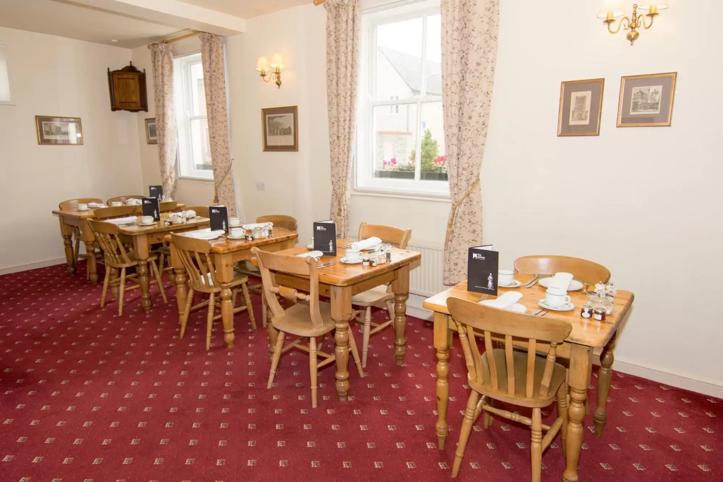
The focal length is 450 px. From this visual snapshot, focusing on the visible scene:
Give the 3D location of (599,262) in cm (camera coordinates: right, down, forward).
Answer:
(170, 15, 323)

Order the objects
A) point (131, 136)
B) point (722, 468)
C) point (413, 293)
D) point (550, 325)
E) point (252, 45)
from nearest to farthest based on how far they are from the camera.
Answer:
point (550, 325) → point (722, 468) → point (413, 293) → point (252, 45) → point (131, 136)

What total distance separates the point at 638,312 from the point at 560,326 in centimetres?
185

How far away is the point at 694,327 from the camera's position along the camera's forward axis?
2.96 m

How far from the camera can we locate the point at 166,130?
6.27 metres

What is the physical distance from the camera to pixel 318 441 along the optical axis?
8.18 feet

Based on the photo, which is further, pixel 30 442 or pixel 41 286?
pixel 41 286

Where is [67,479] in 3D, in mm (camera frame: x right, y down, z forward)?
(-1442, 1171, 2217)

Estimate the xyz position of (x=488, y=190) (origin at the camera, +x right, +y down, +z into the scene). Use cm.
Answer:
(103, -41, 368)

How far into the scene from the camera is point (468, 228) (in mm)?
3682

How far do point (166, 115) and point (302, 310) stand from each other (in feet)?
14.6

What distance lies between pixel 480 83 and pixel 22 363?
408 centimetres

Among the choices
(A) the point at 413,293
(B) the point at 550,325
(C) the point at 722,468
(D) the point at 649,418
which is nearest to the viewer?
(B) the point at 550,325

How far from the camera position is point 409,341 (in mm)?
3793

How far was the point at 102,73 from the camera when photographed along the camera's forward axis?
21.2ft

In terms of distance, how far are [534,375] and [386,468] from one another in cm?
88

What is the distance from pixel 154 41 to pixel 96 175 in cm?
208

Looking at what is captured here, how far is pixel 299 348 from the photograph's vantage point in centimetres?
297

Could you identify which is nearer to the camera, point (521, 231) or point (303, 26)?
point (521, 231)

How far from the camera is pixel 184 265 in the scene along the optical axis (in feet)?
12.6

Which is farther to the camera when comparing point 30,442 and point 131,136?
point 131,136

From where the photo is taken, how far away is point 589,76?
310 cm

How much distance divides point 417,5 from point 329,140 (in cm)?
147
